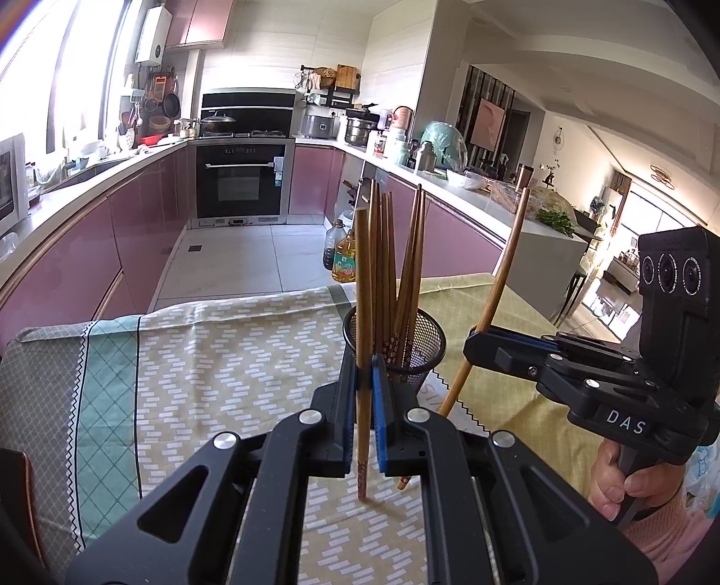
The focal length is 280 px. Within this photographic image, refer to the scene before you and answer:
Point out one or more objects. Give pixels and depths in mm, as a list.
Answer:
- cloth-covered worktop (225, 360): 277 mm

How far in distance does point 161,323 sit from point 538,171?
5.017 metres

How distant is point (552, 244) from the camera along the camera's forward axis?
2.524 ft

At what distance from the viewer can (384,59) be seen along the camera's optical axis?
1.751 m

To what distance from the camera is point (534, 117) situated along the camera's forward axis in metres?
3.170

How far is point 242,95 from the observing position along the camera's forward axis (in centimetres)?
187.1

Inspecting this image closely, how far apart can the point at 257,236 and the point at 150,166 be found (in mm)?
1159

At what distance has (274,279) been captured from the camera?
66.62 inches

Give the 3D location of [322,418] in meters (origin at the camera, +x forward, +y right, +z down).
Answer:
(0.077, -0.012, 0.038)

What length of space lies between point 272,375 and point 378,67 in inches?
103.85

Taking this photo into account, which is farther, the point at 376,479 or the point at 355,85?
the point at 355,85

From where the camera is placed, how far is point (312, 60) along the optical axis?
1968 millimetres

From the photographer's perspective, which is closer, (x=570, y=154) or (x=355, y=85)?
(x=355, y=85)

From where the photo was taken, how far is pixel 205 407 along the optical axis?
22.2 centimetres

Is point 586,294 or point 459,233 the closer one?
point 459,233

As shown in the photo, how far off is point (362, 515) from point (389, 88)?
2.421m

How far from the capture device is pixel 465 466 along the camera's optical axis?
56mm

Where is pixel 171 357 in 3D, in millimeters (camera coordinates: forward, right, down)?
(253, -215, 74)
